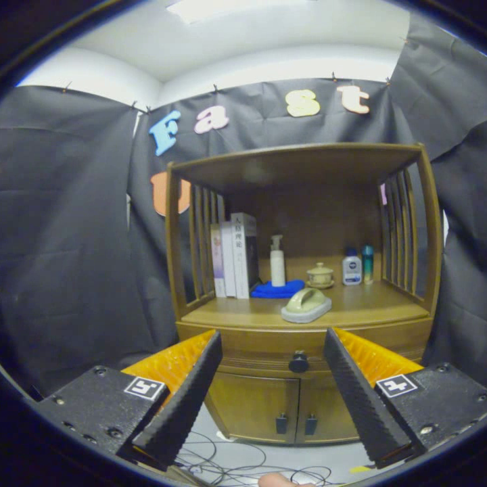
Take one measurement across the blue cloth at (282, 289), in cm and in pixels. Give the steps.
Real size ≈ 14.8 cm
Edges: (252, 291), (302, 288)
Apparent size = √((302 − 252)² + (291 − 288)²) = 50 px
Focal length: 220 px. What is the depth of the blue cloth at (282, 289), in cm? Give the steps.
Distance = focal length × real size / apparent size = 220 × 14.8 / 50 = 65.1 cm
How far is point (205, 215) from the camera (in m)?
0.600
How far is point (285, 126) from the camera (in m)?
1.075
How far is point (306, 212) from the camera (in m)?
0.735
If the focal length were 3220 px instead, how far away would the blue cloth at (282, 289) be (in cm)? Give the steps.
Distance = focal length × real size / apparent size = 3220 × 14.8 / 50 = 953.1 cm
